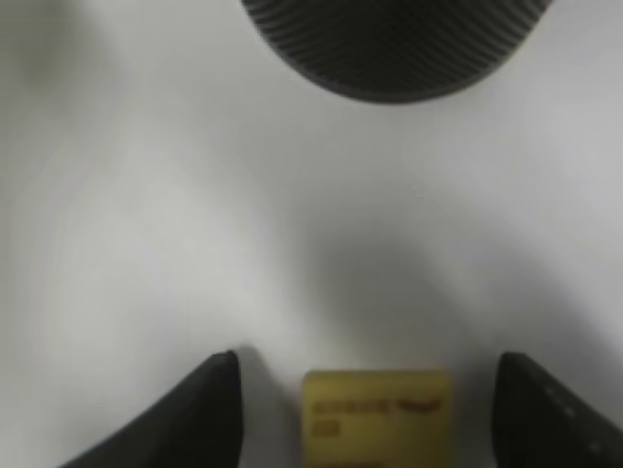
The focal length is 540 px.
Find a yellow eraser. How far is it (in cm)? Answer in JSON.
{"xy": [377, 426], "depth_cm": 11.1}
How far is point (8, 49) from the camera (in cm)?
12.5
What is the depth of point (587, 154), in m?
0.12
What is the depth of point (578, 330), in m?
0.12
